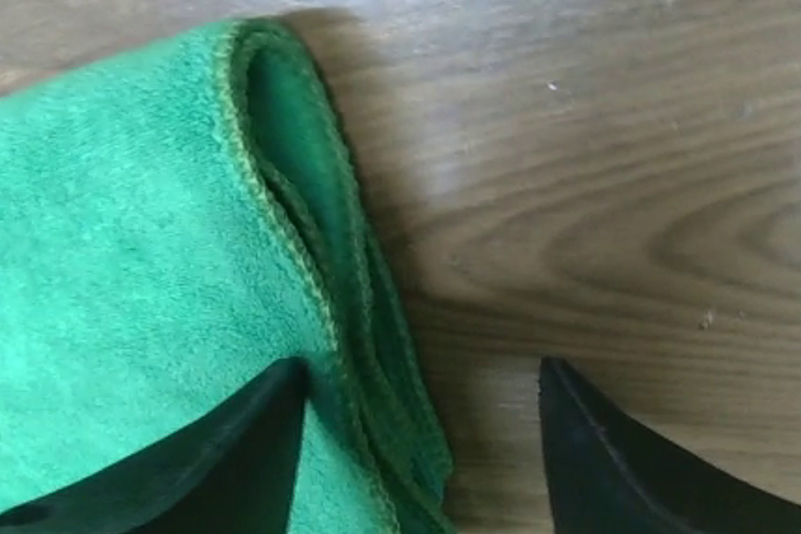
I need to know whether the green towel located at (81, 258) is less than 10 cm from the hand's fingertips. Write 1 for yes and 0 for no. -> 1
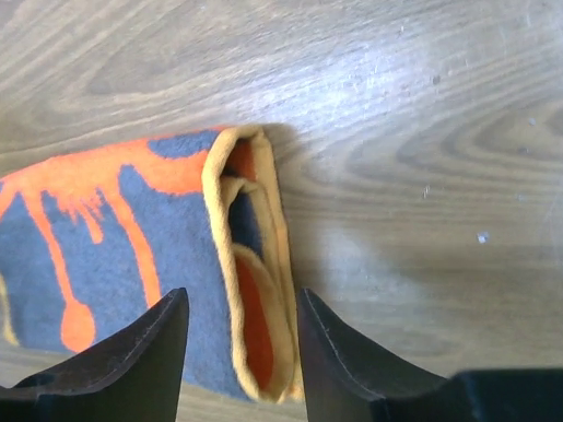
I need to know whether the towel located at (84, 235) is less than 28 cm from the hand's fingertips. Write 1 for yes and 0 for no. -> 1
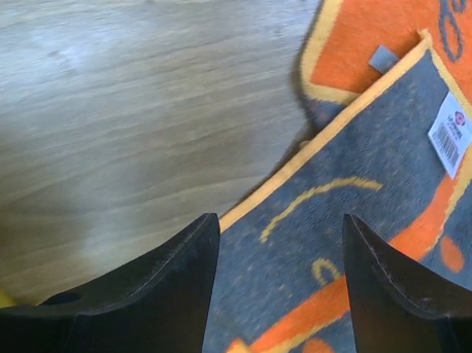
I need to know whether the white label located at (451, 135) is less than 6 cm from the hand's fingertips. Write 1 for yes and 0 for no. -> 0
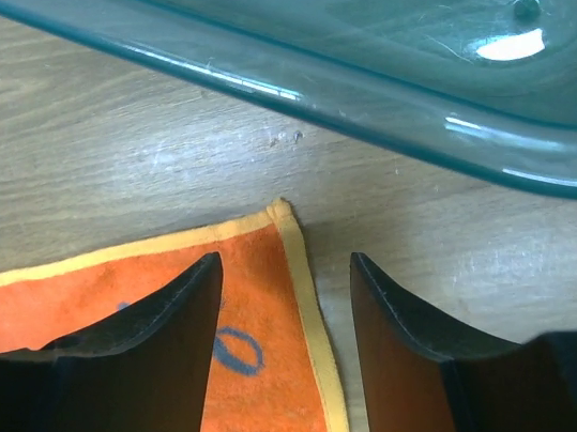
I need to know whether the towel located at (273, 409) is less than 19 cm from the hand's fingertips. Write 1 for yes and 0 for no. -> 1
